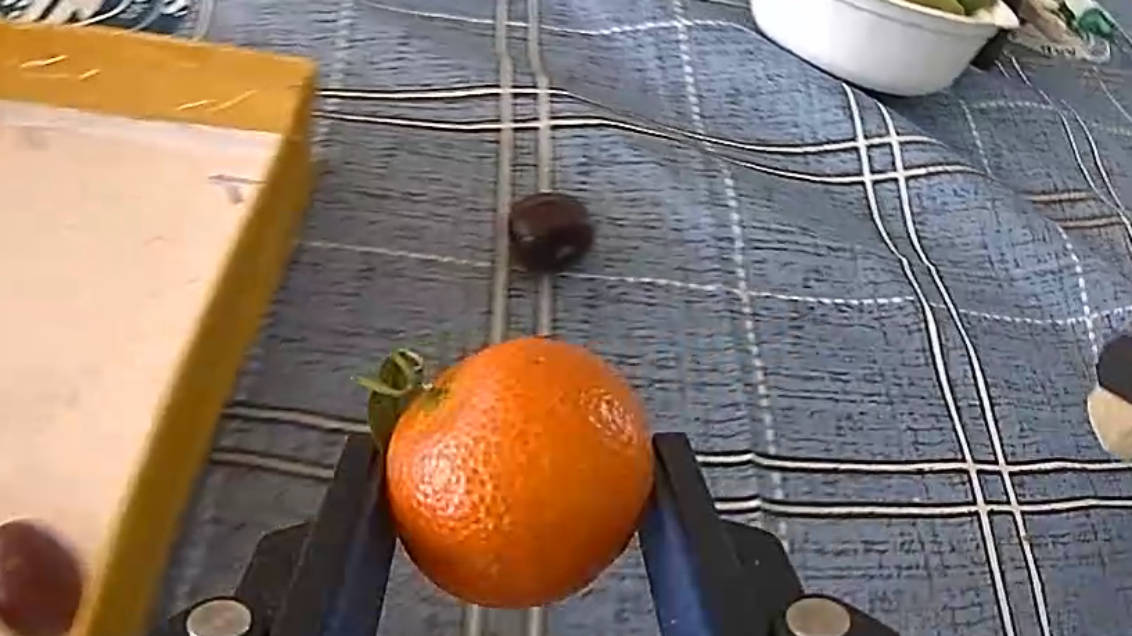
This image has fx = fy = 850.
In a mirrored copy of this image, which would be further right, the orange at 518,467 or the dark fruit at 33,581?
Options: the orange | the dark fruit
the dark fruit

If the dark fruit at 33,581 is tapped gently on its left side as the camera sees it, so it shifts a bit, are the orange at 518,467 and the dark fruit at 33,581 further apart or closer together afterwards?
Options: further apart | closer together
closer together

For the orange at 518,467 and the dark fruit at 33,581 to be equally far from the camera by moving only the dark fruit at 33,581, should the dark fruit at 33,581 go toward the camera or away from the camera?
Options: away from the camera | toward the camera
toward the camera

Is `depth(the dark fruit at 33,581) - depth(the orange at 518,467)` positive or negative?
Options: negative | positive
positive

